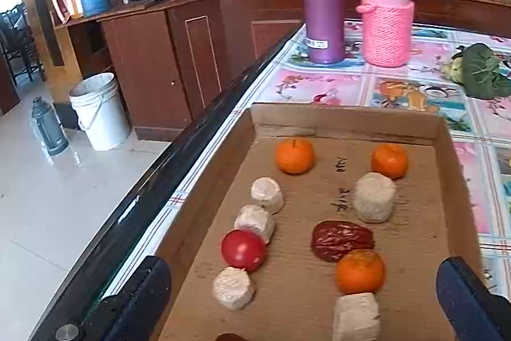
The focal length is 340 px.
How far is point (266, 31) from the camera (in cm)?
141.7
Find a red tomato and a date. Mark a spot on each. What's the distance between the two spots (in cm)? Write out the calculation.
Red tomato: pixel (242, 250), depth ~ 22.6 cm
Date: pixel (332, 237), depth ~ 22.9 cm
Difference across the image ~ 6.2 cm
Depth difference = 22.9 - 22.6 = 0.3 cm
Total distance = sqrt(difference across the image**2 + depth difference**2) = sqrt(6.2**2 + 0.3**2) = 6.2 cm
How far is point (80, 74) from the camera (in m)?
1.69
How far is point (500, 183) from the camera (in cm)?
29.4
